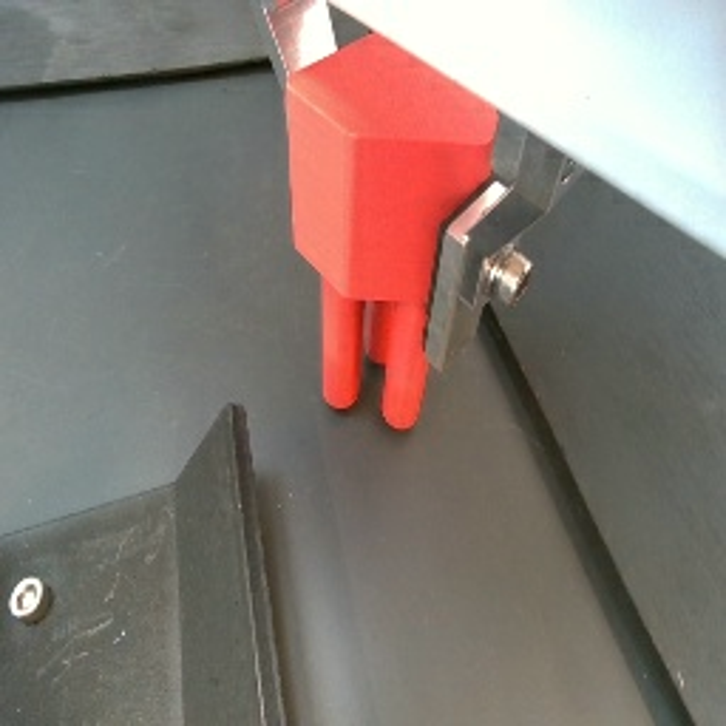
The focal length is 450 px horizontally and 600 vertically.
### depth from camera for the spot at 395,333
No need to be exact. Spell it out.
Six inches

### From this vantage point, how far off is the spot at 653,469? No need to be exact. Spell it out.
Six inches

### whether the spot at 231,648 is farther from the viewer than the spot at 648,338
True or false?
False

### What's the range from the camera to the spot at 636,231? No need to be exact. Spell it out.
Seven inches

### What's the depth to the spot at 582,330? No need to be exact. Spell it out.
Seven inches

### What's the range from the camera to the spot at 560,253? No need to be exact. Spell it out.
Eight inches

